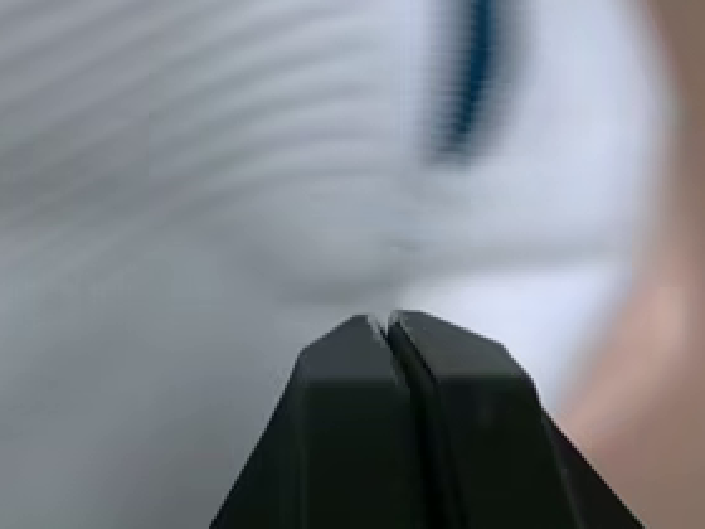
<question>What's the distance to the spot at pixel x=474, y=429 from the camera position?
(A) 2 in (B) 3 in (C) 4 in (D) 6 in</question>
<answer>(B)</answer>
<question>Give me the depth of the spot at pixel x=504, y=421.
(A) 5 in (B) 3 in</question>
<answer>(B)</answer>
<question>How far would I have to move to get from the spot at pixel x=492, y=401 to the spot at pixel x=89, y=238 in a straight line?
(A) 2 in (B) 3 in</question>
<answer>(A)</answer>
<question>Depth estimate for the spot at pixel x=263, y=444, please.
(A) 20 in (B) 3 in (C) 5 in (D) 11 in</question>
<answer>(B)</answer>
<question>depth check: the spot at pixel x=492, y=401 vs the spot at pixel x=89, y=238, which is farther
(A) the spot at pixel x=492, y=401 (B) the spot at pixel x=89, y=238</question>
<answer>(B)</answer>
<question>In this image, is the spot at pixel x=383, y=484 over 4.1 in away from the camera?
(A) Yes (B) No</question>
<answer>(B)</answer>
<question>Looking at this photo, what's the depth of the spot at pixel x=532, y=444 (inches)?</question>
<answer>3 in</answer>
